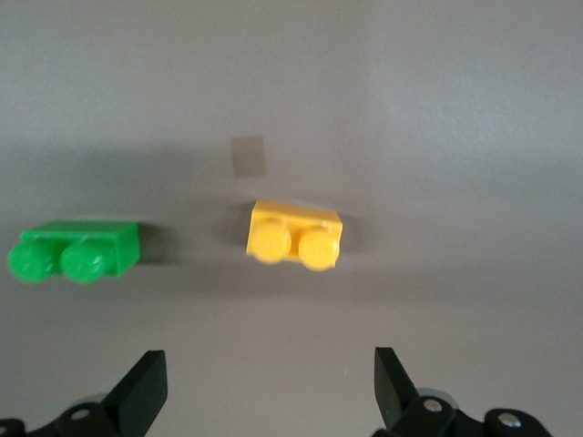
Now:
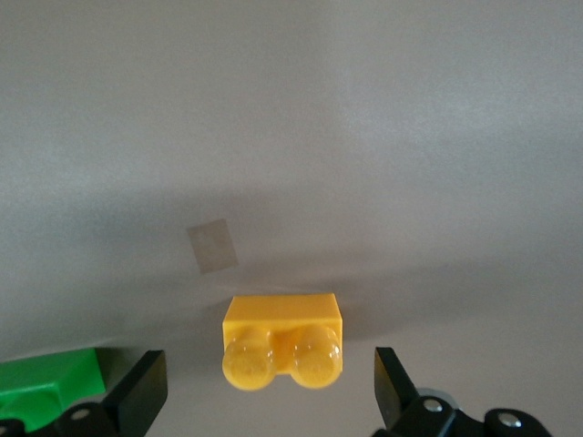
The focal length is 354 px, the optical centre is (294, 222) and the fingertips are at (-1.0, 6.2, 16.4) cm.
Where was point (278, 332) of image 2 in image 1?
[292, 226]
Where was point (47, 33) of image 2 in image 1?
out of view
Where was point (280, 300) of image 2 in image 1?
[294, 207]
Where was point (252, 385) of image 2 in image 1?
[270, 256]
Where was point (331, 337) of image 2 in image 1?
[332, 234]
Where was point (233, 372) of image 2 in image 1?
[256, 245]
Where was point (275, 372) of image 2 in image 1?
[287, 253]
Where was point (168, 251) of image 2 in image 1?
[211, 154]
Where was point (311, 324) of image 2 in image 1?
[319, 224]
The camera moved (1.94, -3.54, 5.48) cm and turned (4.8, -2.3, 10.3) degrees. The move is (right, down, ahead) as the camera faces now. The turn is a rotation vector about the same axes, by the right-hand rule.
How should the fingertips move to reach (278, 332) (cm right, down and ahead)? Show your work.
Same point in image 1: (292, 226)
Lens distortion: small
Without the rotation = (292, 226) rotated by (-4.8, 2.3, -10.3) degrees = (310, 255)
Disparity in y = 255 - 332 = -77 px
Pixels from centre = 255 - 222 = 33 px
Depth = (focal length × move down - pixels from centre × move ahead) / disparity = (354 × (-3.54) - 33 × 5.48) / (-77) = (-1253.16 - 180.84) / (-77) = -1434 / (-77) = 18.6 cm
Right of the camera = (x - centre x) × depth / focal length = (278 - 294) × 18.6 / 354 = -0.8 cm
Down from the camera = (y - centre y) × depth / focal length = (332 - 222) × 18.6 / 354 = 5.8 cm
Offset = (right, down, depth) - fingertips = (-0.8, 5.8, 18.6) - (-1.0, 6.2, 16.4) = (0.2, -0.4, 2.2) cm
Between the fingers? no
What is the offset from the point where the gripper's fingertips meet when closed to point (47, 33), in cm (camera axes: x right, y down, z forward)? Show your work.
Same point in image 1: out of view, so can't triangulate
Estimated depth ≈ 19.2 cm
Right of the camera ≈ -13.5 cm
Down from the camera ≈ -10.4 cm
Offset = (right, down, depth) - fingertips = (-13.5, -10.4, 19.2) - (-1.0, 6.2, 16.4) = (-12.5, -16.6, 2.8) cm
Between the fingers? no
